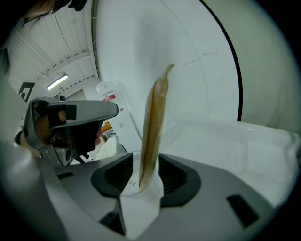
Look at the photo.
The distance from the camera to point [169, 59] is 21.0 centimeters.
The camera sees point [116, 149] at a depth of 82.8 centimeters.
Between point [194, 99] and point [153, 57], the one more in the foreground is point [194, 99].
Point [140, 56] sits 30.9 centimeters from the camera.
